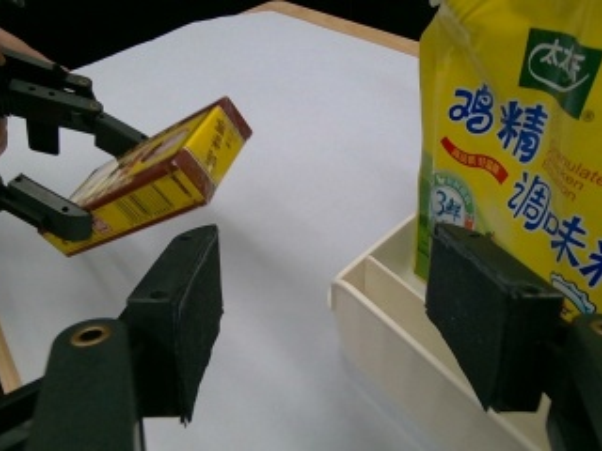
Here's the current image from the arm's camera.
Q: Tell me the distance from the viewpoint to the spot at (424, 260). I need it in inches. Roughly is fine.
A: It's 10 inches away.
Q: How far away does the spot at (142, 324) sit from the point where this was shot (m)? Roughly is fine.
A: The spot at (142, 324) sits about 0.07 meters away.
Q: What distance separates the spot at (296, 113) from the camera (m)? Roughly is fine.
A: 0.44 meters, roughly.
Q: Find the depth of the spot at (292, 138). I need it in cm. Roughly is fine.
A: The depth is 41 centimeters.
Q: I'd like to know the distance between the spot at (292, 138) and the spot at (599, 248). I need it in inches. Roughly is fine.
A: Just about 12 inches.
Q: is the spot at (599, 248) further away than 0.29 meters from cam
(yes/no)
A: no
